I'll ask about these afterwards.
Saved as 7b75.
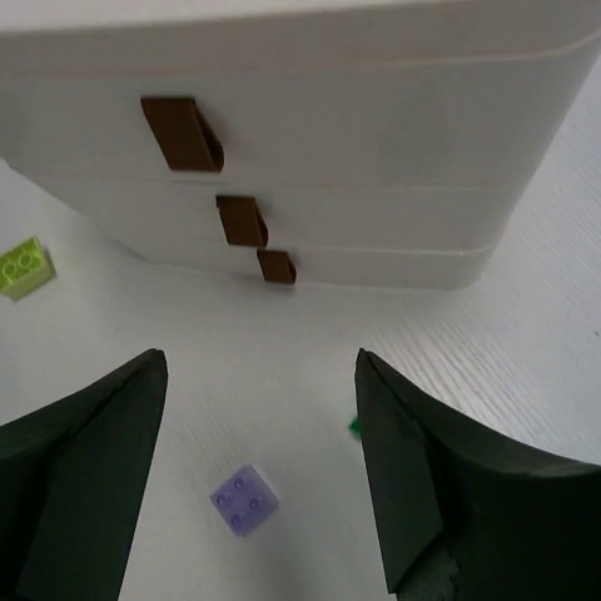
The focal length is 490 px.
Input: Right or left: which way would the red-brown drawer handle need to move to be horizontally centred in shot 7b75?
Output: right
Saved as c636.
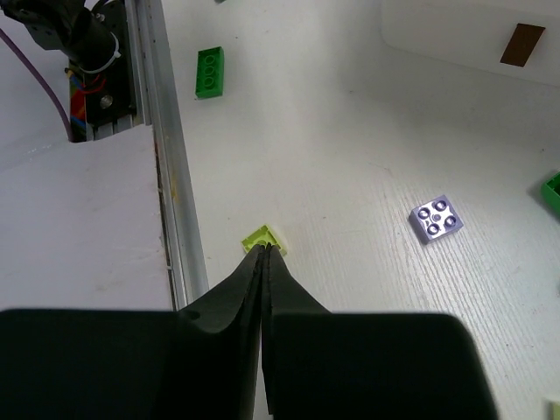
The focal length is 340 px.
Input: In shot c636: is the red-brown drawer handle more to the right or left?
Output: right
